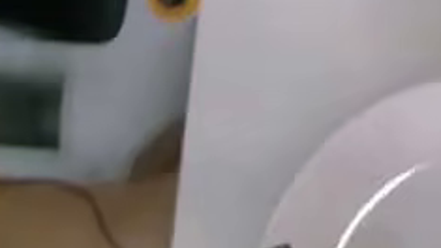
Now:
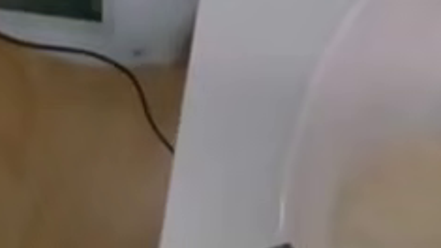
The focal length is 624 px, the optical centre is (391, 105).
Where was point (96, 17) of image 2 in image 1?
[54, 145]
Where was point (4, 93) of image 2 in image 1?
out of view
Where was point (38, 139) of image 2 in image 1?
out of view
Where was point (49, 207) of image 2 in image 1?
out of view
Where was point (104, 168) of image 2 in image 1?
out of view
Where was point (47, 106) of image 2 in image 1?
[1, 225]
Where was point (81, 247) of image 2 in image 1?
out of view
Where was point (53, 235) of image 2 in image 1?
out of view
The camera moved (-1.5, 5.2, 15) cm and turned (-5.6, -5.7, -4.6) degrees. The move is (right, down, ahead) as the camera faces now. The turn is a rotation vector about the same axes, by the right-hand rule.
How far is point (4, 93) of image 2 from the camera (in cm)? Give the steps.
Same point in image 1: out of view, so can't triangulate
Estimated depth ≈ 113.0 cm
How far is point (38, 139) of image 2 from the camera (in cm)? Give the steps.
Same point in image 1: out of view, so can't triangulate
Estimated depth ≈ 111.9 cm
